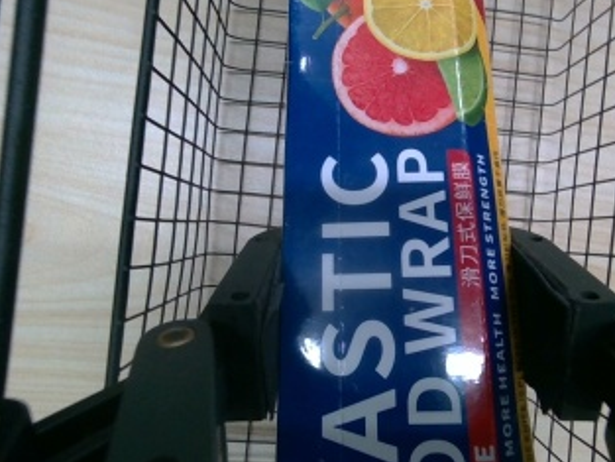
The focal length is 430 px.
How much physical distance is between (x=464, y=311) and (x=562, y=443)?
16.4 cm

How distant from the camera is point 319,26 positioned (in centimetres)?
8.7

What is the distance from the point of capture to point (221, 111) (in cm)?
17.9

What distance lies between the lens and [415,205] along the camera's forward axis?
2.99 inches

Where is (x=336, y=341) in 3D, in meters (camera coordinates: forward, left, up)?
(0.074, -0.005, -0.019)

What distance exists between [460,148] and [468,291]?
27mm

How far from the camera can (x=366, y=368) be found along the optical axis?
7.2 centimetres

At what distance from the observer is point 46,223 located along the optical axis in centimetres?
18.0

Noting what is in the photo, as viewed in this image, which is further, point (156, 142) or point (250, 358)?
point (156, 142)

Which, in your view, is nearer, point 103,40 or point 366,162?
point 366,162

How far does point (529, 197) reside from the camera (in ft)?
0.595

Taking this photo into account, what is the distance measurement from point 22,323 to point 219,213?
0.089m

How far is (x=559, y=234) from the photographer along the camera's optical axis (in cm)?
18.2

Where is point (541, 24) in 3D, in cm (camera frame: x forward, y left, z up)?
(18.1, -10.5, 9.3)

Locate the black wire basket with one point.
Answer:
(606, 124)

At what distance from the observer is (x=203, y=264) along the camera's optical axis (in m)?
0.178

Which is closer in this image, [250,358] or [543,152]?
[250,358]

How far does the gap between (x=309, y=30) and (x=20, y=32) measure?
0.159ft
